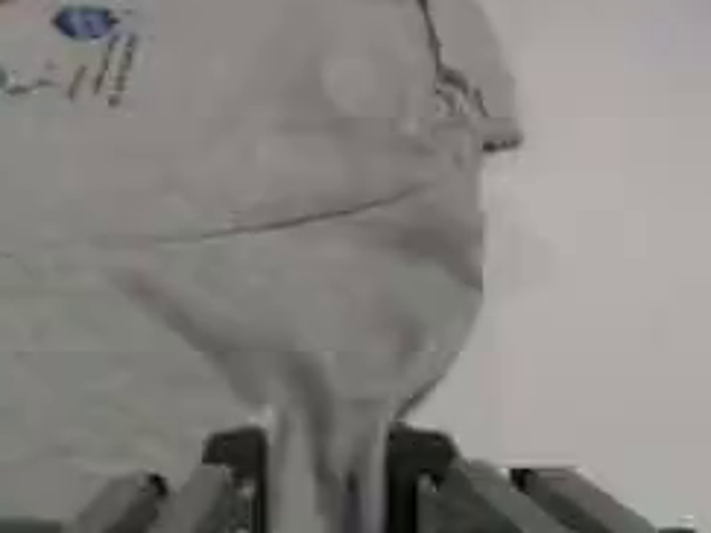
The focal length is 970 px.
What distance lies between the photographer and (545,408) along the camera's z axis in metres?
0.240

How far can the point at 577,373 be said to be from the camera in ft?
0.829

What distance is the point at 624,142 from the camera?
1.224 ft

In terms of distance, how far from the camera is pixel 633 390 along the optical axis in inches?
9.79

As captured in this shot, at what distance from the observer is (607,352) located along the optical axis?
0.856 ft
